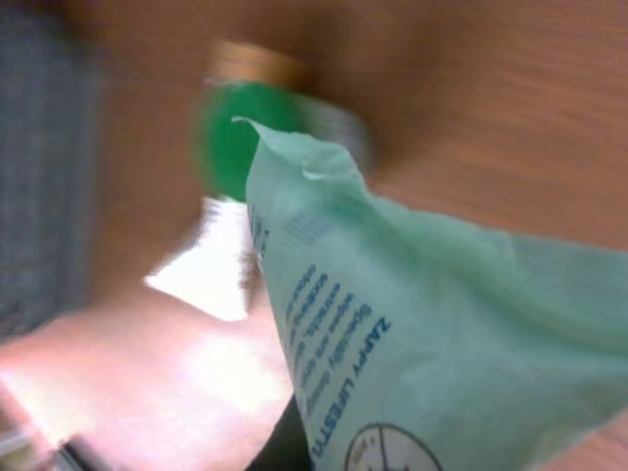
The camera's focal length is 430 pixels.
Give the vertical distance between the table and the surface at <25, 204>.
6.9cm
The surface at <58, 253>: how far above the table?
3.4cm
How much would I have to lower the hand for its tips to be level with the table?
16.3cm
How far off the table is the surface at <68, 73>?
3.8cm
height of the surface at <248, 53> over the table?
4.8cm
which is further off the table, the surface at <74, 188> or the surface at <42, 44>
the surface at <42, 44>
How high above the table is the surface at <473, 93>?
0.0cm
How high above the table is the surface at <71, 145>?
2.9cm
